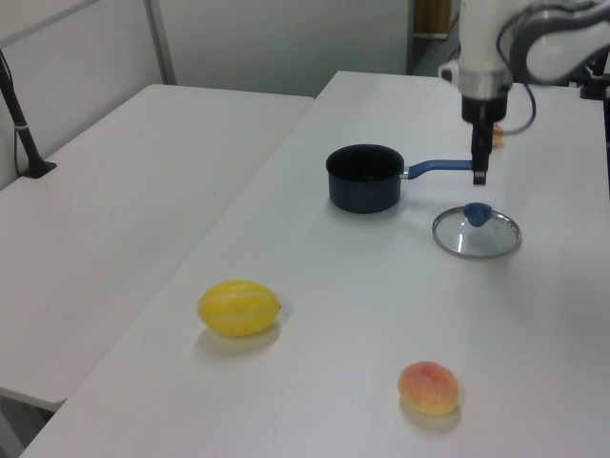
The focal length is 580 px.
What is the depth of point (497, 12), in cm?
86.4
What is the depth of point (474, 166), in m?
1.002
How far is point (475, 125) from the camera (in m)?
0.993
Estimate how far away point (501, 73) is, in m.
0.925
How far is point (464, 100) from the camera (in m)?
0.986
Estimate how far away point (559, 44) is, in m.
0.786
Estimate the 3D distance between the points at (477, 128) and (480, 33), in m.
0.168
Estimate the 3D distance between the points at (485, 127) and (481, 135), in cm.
1.6
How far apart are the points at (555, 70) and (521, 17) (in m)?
0.111
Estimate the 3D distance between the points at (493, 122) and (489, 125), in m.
0.008
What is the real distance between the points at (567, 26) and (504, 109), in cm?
21.5
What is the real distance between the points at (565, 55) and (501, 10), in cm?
12.9
